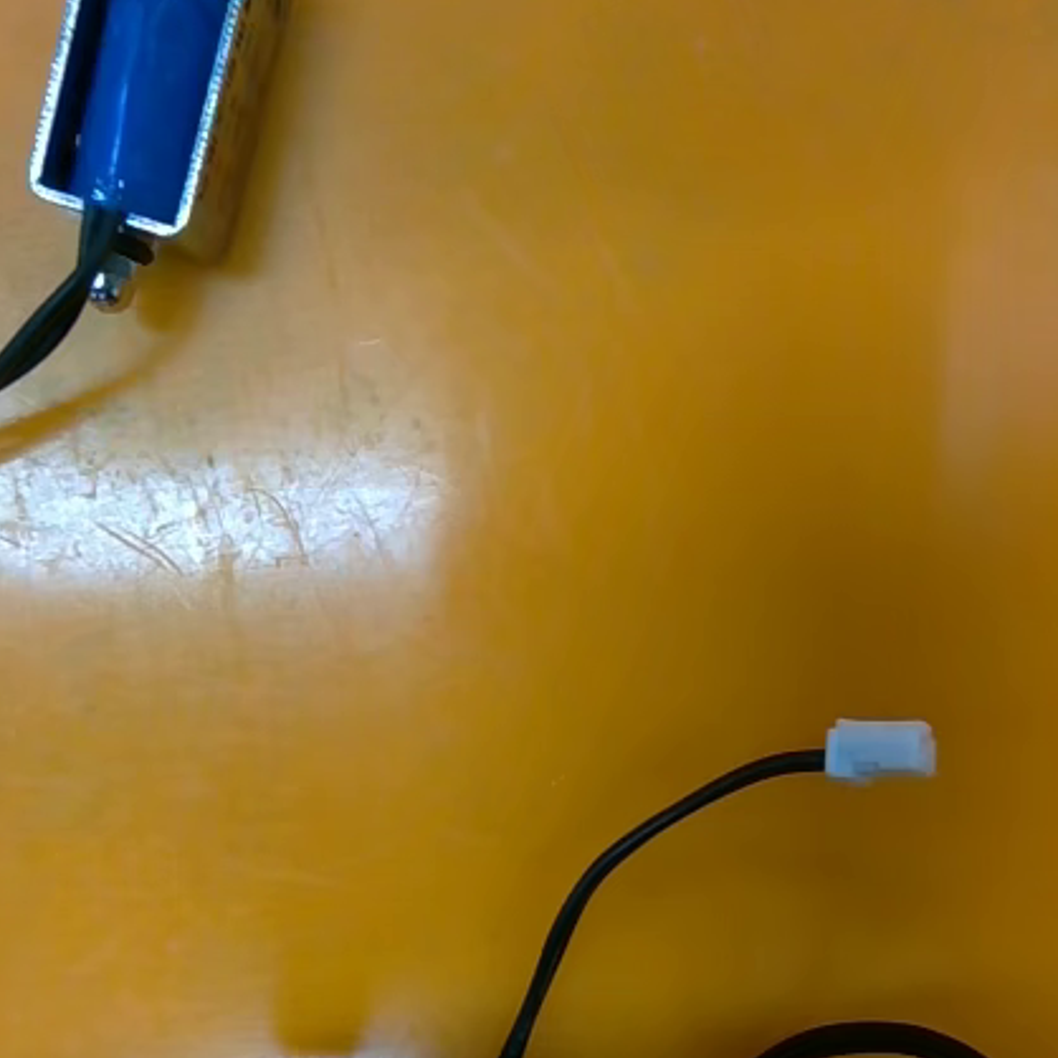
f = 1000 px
Prompt: the depth at the white plug, in centimeters? Round it. Say it as you would aloud.
Response: eleven centimetres

